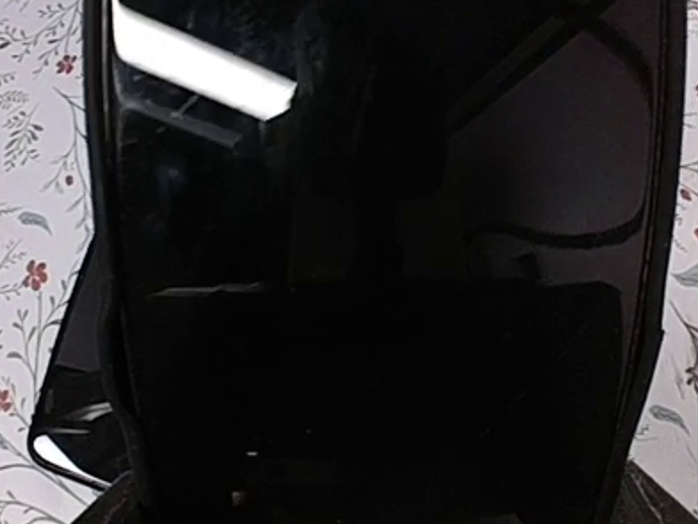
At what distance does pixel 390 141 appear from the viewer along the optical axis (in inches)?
2.65

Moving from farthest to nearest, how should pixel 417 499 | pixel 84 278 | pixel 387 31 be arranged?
pixel 84 278 → pixel 417 499 → pixel 387 31

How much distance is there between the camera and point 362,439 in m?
0.081

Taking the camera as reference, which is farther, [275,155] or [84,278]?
[84,278]

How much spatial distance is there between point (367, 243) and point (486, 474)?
39 millimetres

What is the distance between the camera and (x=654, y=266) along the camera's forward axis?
72 mm

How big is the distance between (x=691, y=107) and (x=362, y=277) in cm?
33.7

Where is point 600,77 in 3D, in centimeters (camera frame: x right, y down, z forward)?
(2.9, -2.1, 6.4)

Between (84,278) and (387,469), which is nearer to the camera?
(387,469)

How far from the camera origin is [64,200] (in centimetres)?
34.6

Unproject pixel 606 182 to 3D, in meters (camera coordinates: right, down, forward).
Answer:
(0.031, -0.009, 0.068)

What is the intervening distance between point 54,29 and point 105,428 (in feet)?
1.017

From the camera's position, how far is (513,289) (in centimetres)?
7.3

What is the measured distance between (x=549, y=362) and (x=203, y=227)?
0.047 metres

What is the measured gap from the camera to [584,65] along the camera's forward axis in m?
0.064

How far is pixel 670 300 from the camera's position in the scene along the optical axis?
0.282 metres

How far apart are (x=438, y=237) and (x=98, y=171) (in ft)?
0.137

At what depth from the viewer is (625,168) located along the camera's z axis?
0.222 feet

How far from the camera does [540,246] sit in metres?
0.071

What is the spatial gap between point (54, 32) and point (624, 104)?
18.00 inches

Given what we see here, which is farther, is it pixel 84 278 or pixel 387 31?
pixel 84 278

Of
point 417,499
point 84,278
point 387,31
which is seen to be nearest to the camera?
point 387,31

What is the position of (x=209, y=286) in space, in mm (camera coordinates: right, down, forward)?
(-17, 3, 73)
